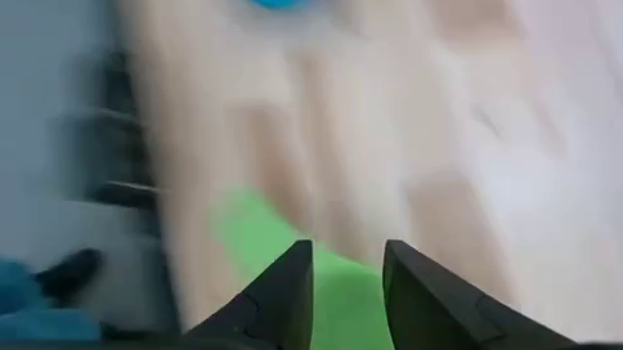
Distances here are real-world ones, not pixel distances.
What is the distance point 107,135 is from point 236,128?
0.248 ft

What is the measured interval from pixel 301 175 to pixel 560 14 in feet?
0.579

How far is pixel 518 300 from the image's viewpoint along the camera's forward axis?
0.718ft

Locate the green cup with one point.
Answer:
(318, 301)

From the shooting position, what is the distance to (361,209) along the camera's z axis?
0.242 m

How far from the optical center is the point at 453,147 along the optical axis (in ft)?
0.787

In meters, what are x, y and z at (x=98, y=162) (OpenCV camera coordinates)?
(-0.111, -0.006, 0.216)

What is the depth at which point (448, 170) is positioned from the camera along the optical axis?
23.8 centimetres

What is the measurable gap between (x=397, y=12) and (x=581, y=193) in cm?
14.9

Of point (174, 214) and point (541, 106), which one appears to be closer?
point (541, 106)

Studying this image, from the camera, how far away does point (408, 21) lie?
0.848 feet

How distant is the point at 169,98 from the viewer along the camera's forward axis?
10.94 inches

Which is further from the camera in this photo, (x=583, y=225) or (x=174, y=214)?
(x=174, y=214)

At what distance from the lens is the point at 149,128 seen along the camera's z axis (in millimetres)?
265

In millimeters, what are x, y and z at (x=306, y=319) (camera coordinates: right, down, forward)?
(-1, 30, 86)

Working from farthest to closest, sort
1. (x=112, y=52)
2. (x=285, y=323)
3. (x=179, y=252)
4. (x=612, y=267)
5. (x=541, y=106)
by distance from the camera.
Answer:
(x=112, y=52) > (x=179, y=252) > (x=541, y=106) > (x=612, y=267) > (x=285, y=323)

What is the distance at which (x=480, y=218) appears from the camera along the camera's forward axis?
23.0 centimetres

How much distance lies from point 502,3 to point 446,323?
0.792 ft
